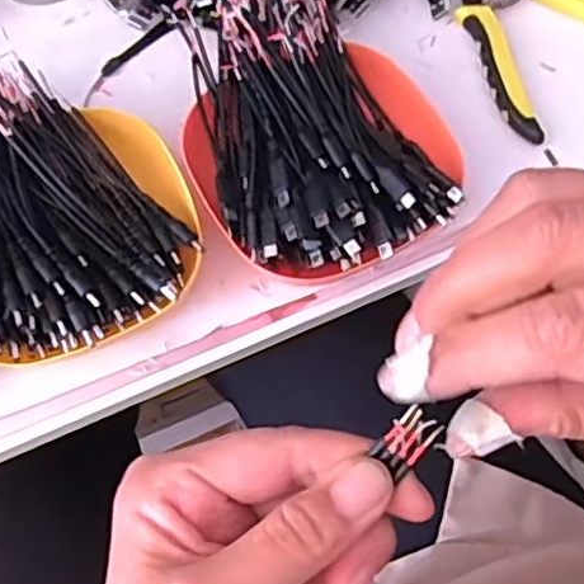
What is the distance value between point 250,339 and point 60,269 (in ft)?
0.34

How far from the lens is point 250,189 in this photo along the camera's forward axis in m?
0.41

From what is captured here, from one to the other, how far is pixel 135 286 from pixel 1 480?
0.30 metres

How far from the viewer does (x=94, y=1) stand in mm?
516

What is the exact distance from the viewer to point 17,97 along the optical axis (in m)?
0.42

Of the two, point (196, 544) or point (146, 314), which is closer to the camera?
point (196, 544)

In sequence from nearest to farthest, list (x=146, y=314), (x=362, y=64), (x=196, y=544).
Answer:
(x=196, y=544)
(x=146, y=314)
(x=362, y=64)

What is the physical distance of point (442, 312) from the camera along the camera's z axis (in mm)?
194

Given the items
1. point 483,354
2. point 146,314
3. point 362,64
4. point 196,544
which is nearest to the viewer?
point 483,354

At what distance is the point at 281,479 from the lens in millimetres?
214

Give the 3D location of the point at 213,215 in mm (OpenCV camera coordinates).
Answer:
(-41, -39, 415)

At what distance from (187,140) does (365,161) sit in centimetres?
10.1

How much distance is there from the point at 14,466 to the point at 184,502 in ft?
1.47

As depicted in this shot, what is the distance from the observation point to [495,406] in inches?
7.76

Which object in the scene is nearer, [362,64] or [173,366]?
[173,366]

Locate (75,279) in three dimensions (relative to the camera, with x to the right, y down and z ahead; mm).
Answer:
(-106, -5, 380)

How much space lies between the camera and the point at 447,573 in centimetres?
41.1

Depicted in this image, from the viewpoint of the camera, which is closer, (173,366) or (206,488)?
(206,488)

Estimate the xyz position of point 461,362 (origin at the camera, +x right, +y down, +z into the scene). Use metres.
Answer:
(0.041, 0.017, 0.183)

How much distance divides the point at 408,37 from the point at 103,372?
284 mm

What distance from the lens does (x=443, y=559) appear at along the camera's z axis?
41.5cm

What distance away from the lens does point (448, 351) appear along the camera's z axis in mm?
186

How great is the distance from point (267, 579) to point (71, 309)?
0.739 ft
